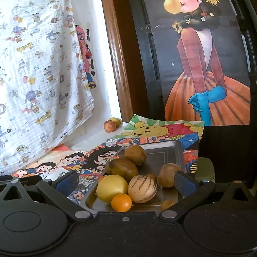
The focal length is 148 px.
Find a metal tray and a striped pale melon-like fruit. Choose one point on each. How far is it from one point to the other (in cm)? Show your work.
Metal tray: pixel (166, 156), depth ≈ 39.4 cm
Striped pale melon-like fruit: pixel (142, 189), depth ≈ 23.6 cm
Difference in the image plane ≈ 8.9 cm
Depth difference = 39.4 - 23.6 = 15.8 cm
Total distance = √(difference in the image plane² + depth difference²) = √(8.9² + 15.8²) = 18.1 cm
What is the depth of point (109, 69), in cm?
75.2
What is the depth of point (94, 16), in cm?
65.0
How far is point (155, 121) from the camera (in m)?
0.74
